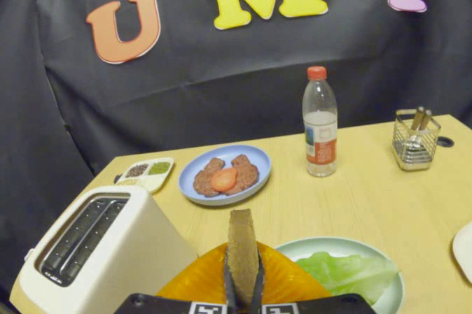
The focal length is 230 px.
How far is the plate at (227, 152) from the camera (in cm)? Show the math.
True size ≈ 21.0 cm
Edge pixels: (181, 190), (270, 160)
Size in the image = √((270 - 181)² + (190 - 160)²) = 94 px
Distance = focal length · true size / size in the image = 230 · 21.0 / 94 = 51.4 cm
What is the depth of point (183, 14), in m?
0.601
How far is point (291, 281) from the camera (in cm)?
8.9
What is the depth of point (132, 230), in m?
0.174
